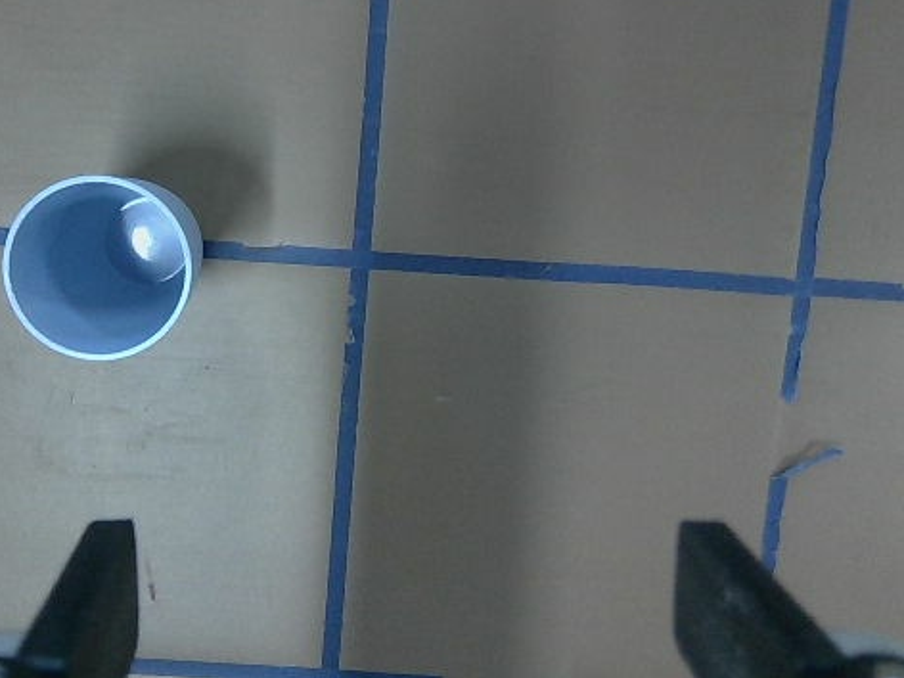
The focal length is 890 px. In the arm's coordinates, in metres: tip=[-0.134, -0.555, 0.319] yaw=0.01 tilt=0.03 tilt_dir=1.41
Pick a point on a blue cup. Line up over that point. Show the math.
Blue cup: at (104, 271)
Going straight down, the gripper lands at: (351, 283)
Offset right in the picture ≈ -0.132 m
Offset up in the picture ≈ 0.009 m
Picture right, in the arm's axes = (cos(yaw), sin(yaw)) = (cos(0.01), sin(0.01)) = (1.000, 0.010)
Picture up, in the arm's axes = (-sin(yaw), cos(yaw)) = (-0.010, 1.000)
Move = offset right × picture right + offset up × picture up = -0.132 × (1.000, 0.010) + 0.009 × (-0.010, 1.000) = (-0.132, 0.008) m
Goal = tip + move = (-0.134, -0.555) + (-0.132, 0.008) = (-0.266, -0.547) m
Distance to move = √((-0.132)² + 0.008²) = 0.132 m
Already lined up (within 0.02 m)? 0.132 ≥ 0.02, so no
